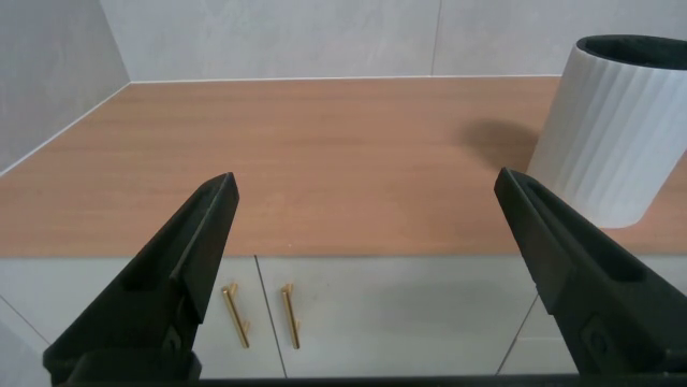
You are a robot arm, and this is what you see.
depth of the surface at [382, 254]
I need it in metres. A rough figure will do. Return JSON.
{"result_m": 0.43}
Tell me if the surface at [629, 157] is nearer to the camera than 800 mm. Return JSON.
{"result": true}
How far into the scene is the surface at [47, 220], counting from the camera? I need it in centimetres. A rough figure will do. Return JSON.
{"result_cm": 48}
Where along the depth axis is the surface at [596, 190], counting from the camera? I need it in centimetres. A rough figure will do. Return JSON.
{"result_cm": 43}
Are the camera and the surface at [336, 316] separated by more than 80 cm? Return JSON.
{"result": false}
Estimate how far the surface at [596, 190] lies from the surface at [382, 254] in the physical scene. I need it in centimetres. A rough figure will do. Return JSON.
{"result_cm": 28}
